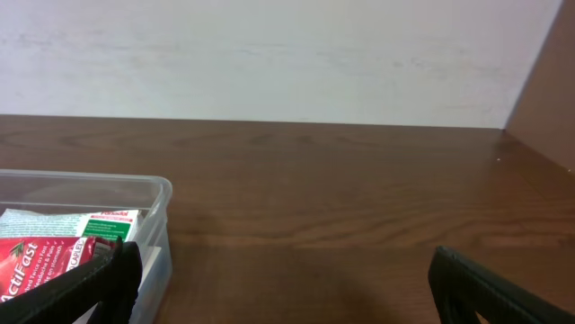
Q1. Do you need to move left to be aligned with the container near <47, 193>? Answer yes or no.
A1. yes

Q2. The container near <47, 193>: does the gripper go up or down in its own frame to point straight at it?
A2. down

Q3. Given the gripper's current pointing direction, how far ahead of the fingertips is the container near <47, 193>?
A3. 14.4 cm

